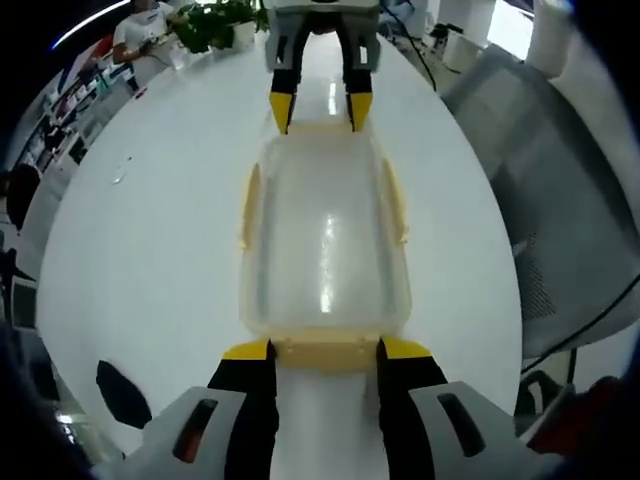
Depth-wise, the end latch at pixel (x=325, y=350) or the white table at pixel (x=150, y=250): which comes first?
That would be the end latch.
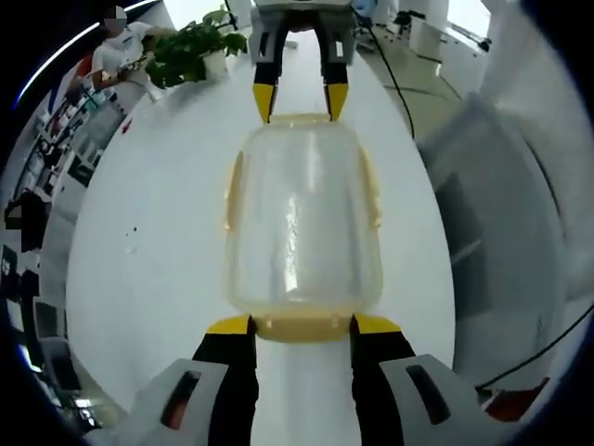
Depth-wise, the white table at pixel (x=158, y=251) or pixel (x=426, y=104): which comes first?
That would be the white table at pixel (x=158, y=251).
